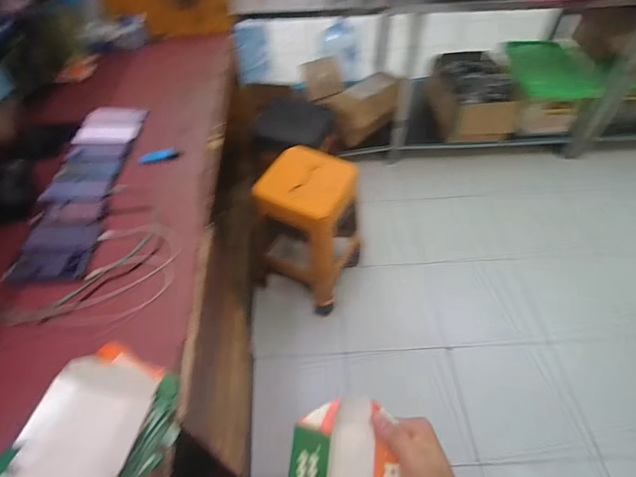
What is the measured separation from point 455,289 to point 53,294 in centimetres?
146.8

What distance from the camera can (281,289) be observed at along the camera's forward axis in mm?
1745

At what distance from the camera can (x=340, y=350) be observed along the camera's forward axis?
1683mm

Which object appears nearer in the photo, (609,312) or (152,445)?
(152,445)

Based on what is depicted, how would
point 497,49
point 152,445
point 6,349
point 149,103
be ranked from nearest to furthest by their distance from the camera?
point 152,445, point 6,349, point 149,103, point 497,49

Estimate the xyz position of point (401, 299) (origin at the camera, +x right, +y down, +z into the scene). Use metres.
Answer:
(0.368, 0.268, 1.746)

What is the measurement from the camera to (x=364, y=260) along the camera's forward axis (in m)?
2.236

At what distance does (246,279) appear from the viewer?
1641mm

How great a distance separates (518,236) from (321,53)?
5.668 ft

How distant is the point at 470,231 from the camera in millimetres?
2059

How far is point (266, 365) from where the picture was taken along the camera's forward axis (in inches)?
65.12

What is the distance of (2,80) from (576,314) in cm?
247.4

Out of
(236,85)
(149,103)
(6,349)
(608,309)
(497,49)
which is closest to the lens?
(6,349)

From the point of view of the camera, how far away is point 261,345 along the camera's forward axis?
1.679m

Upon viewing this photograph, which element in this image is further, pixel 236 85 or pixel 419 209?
pixel 419 209

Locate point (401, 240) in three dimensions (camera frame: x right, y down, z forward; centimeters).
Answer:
(46.0, 1.2, 219.1)

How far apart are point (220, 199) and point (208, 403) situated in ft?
3.210

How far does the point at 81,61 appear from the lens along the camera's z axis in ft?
4.496

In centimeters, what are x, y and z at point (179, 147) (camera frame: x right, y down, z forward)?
(-39.5, -25.9, 110.7)

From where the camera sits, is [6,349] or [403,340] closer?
[6,349]

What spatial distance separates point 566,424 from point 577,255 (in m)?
0.863

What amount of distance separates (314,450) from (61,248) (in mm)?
781

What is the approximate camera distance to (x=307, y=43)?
2636mm
